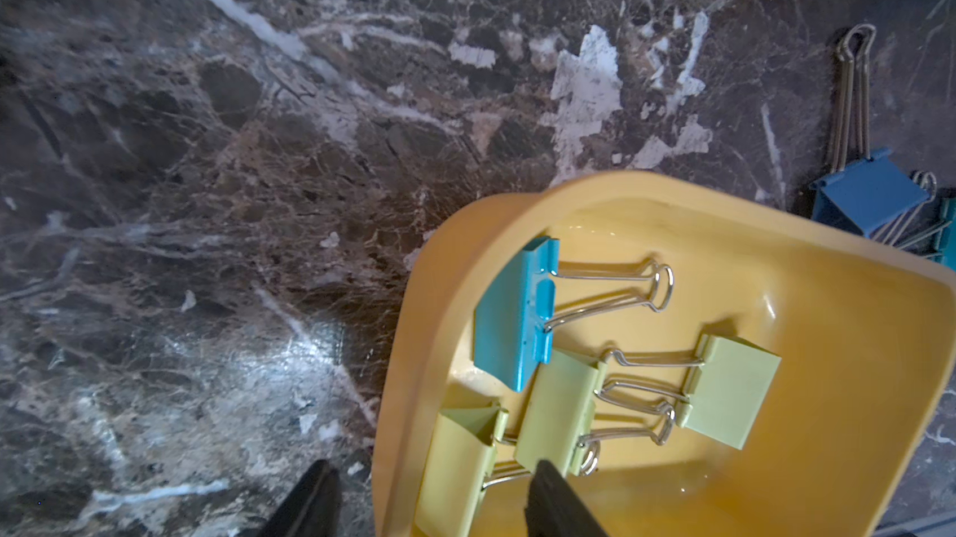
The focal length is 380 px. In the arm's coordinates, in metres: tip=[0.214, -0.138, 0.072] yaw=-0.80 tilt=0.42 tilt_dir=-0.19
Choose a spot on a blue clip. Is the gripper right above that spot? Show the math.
Blue clip: pixel (865, 196)
Going straight down, the gripper lands at: (382, 365)
Offset right in the picture ≈ 0.254 m
Offset up in the picture ≈ 0.057 m
Picture right, in the arm's axes = (cos(yaw), sin(yaw)) = (cos(-0.80), sin(-0.80)) = (0.697, -0.717)
Picture up, in the arm's axes = (-sin(yaw), cos(yaw)) = (0.717, 0.697)
Move = offset right × picture right + offset up × picture up = 0.254 × (0.697, -0.717) + 0.057 × (0.717, 0.697) = (0.218, -0.142) m
Target = tip + move = (0.214, -0.138) + (0.218, -0.142) = (0.432, -0.280) m
Length of the move = √(0.218² + (-0.142)²) = 0.260 m
Lined up (within 0.02 m)? 0.260 ≥ 0.02, so no
